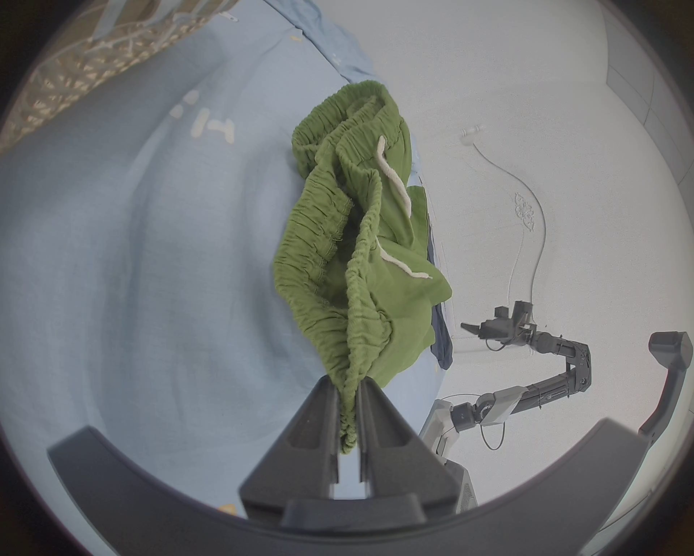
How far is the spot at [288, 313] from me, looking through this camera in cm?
~12.5 cm
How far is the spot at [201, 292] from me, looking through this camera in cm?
~7.9 cm
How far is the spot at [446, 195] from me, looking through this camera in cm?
~100.9 cm
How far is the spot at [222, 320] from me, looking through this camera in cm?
~8.6 cm
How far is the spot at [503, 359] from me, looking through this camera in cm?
~69.3 cm
